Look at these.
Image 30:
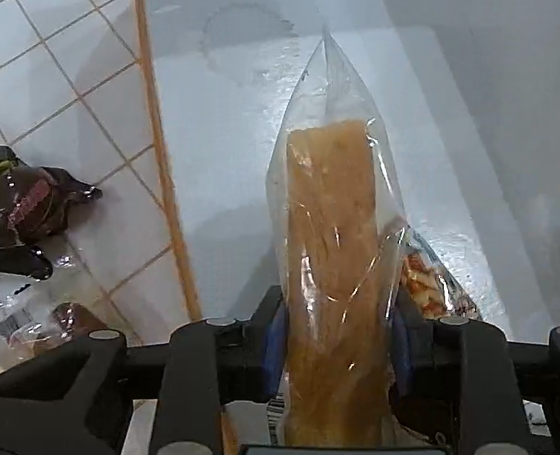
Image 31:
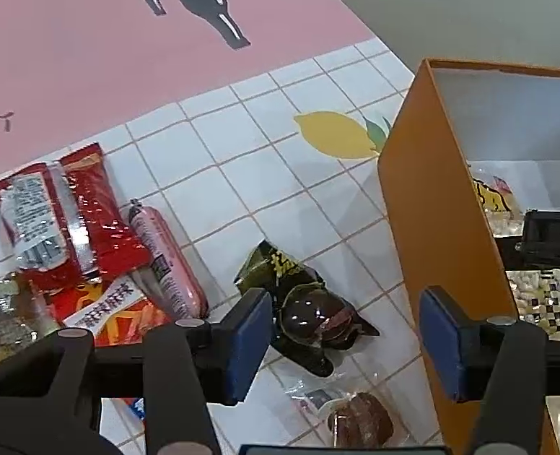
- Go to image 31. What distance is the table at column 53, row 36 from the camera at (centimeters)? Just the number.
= 43.5
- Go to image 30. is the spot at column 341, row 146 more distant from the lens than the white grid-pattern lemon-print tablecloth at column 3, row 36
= no
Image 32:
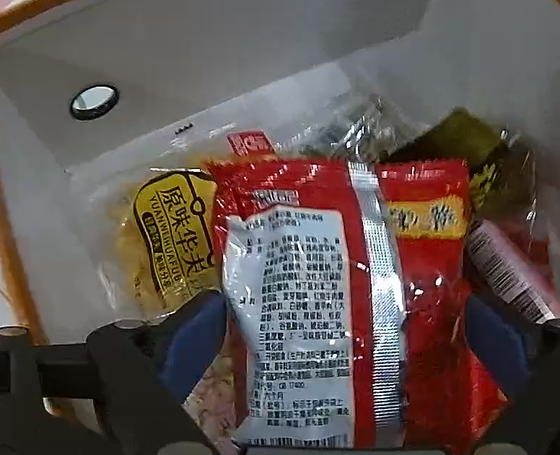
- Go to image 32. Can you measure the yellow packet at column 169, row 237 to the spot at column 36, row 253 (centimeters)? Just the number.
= 6.1
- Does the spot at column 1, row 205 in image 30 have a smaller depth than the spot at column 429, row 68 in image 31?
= yes
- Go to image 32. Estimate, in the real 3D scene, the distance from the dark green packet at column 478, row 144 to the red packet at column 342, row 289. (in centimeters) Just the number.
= 7.6
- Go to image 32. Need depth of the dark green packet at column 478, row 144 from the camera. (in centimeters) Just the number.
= 18.1
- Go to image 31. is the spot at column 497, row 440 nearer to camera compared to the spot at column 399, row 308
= yes
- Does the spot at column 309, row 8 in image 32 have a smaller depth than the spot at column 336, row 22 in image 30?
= yes
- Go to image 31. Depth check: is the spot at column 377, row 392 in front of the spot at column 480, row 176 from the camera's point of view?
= yes
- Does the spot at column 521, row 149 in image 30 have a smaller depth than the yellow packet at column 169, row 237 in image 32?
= no
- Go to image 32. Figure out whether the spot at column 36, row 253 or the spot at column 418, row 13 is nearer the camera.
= spot at column 36, row 253
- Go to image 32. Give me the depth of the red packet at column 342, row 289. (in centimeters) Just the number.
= 15.2
